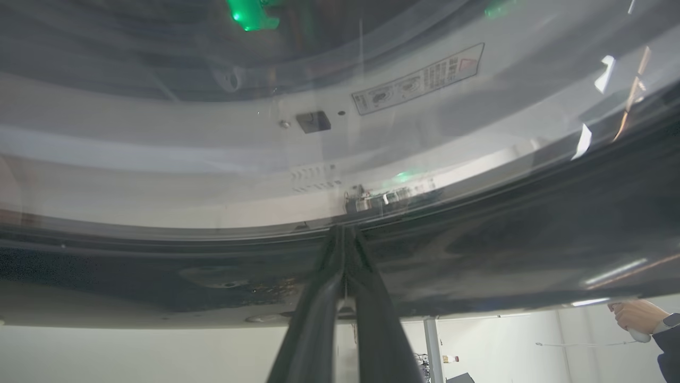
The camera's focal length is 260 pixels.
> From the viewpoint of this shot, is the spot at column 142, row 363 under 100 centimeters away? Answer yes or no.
Yes.
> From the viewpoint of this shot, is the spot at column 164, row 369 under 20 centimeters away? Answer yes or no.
No.
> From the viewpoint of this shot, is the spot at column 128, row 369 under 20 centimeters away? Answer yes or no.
No.
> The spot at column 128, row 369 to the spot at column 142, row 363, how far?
Roughly 2.7 centimeters in a straight line.
